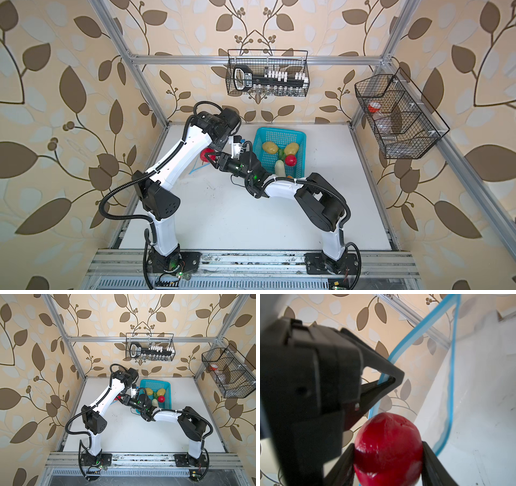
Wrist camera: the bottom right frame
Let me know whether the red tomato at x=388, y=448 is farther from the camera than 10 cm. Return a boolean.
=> false
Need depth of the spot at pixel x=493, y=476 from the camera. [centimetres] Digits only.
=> 20.7
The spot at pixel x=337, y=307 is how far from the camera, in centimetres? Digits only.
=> 49.6
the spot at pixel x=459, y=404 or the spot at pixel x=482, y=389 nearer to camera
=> spot at pixel x=482, y=389
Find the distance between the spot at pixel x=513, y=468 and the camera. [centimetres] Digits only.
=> 18.9
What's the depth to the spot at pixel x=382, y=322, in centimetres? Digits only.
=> 54.1
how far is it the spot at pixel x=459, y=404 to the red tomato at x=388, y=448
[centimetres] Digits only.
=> 35.2
